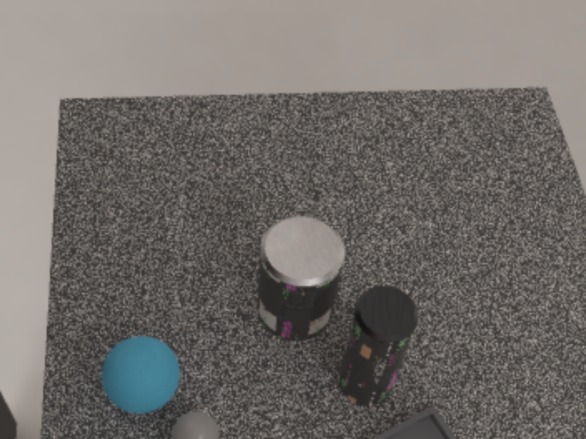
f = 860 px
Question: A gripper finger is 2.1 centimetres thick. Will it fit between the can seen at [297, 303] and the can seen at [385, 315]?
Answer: yep

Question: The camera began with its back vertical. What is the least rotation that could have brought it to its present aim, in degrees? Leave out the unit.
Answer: 54

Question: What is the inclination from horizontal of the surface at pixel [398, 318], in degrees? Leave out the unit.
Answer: 0

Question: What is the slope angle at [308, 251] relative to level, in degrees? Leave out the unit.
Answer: 0

